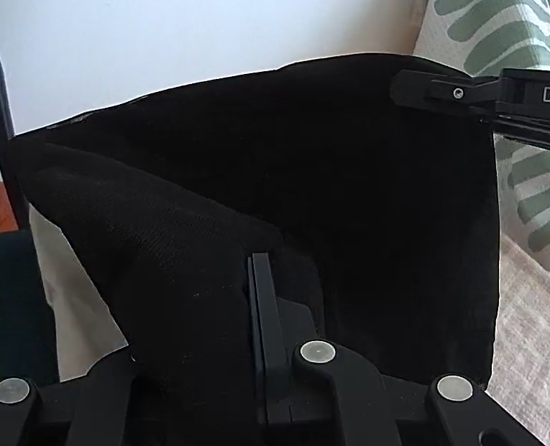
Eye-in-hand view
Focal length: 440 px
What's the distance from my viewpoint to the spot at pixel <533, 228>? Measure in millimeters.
The z-distance from the camera to the spot at pixel <533, 228> is 521mm.

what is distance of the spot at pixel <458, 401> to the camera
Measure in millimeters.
Relative to the camera, the spot at pixel <458, 401> sits at a depth of 71mm.

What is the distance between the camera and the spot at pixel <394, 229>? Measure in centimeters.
Seen from the camera, the spot at pixel <394, 229> lies at a depth of 18.2cm.

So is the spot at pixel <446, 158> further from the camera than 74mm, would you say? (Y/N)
Y

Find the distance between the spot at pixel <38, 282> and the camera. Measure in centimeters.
The distance from the camera to the spot at pixel <38, 282> is 19.9cm.

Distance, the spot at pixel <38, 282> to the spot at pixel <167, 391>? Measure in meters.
From the spot at pixel <38, 282> to the spot at pixel <167, 391> it is 0.156m.

